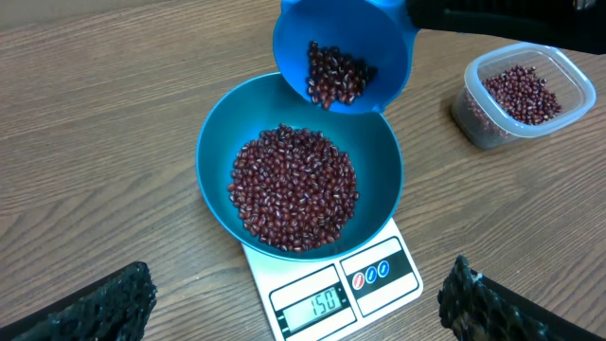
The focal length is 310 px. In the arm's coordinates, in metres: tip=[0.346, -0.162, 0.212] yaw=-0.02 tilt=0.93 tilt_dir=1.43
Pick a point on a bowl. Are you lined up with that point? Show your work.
Bowl: pixel (213, 142)
Where the gripper would land if it went straight down: (267, 307)
Offset right in the image ≈ -0.057 m
Offset up in the image ≈ 0.125 m
Image right, in the arm's axes = (cos(yaw), sin(yaw)) = (cos(-0.02), sin(-0.02)) = (1.000, -0.020)
Image up, in the arm's axes = (-sin(yaw), cos(yaw)) = (0.020, 1.000)
Move = offset right × image right + offset up × image up = -0.057 × (1.000, -0.020) + 0.125 × (0.020, 1.000) = (-0.054, 0.126) m
Target = tip + move = (0.346, -0.162) + (-0.054, 0.126) = (0.292, -0.036) m
Length of the move = √((-0.054)² + 0.126²) = 0.137 m
Lined up (within 0.02 m)? 0.137 ≥ 0.02, so no
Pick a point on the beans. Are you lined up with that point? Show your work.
Beans: pixel (294, 189)
Where the gripper would land if it went straight down: (267, 307)
Offset right in the image ≈ 0.016 m
Offset up in the image ≈ 0.097 m
Image right, in the arm's axes = (cos(yaw), sin(yaw)) = (cos(-0.02), sin(-0.02)) = (1.000, -0.020)
Image up, in the arm's axes = (-sin(yaw), cos(yaw)) = (0.020, 1.000)
Move = offset right × image right + offset up × image up = 0.016 × (1.000, -0.020) + 0.097 × (0.020, 1.000) = (0.018, 0.097) m
Target = tip + move = (0.346, -0.162) + (0.018, 0.097) = (0.364, -0.065) m
Length of the move = √(0.018² + 0.097²) = 0.099 m
Lined up (within 0.02 m)? 0.099 ≥ 0.02, so no
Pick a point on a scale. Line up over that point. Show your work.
Scale: pixel (380, 275)
Where the gripper would land if it went straight down: (267, 307)
Offset right in the image ≈ 0.106 m
Offset up in the image ≈ 0.030 m
Image right, in the arm's axes = (cos(yaw), sin(yaw)) = (cos(-0.02), sin(-0.02)) = (1.000, -0.020)
Image up, in the arm's axes = (-sin(yaw), cos(yaw)) = (0.020, 1.000)
Move = offset right × image right + offset up × image up = 0.106 × (1.000, -0.020) + 0.030 × (0.020, 1.000) = (0.107, 0.028) m
Target = tip + move = (0.346, -0.162) + (0.107, 0.028) = (0.453, -0.134) m
Length of the move = √(0.107² + 0.028²) = 0.111 m
Already lined up (within 0.02 m)? 0.111 ≥ 0.02, so no
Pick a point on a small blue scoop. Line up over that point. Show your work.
Small blue scoop: pixel (346, 47)
Where the gripper would land if it went straight down: (267, 307)
Offset right in the image ≈ 0.036 m
Offset up in the image ≈ 0.158 m
Image right, in the arm's axes = (cos(yaw), sin(yaw)) = (cos(-0.02), sin(-0.02)) = (1.000, -0.020)
Image up, in the arm's axes = (-sin(yaw), cos(yaw)) = (0.020, 1.000)
Move = offset right × image right + offset up × image up = 0.036 × (1.000, -0.020) + 0.158 × (0.020, 1.000) = (0.039, 0.157) m
Target = tip + move = (0.346, -0.162) + (0.039, 0.157) = (0.385, -0.005) m
Length of the move = √(0.039² + 0.157²) = 0.162 m
Already lined up (within 0.02 m)? 0.162 ≥ 0.02, so no
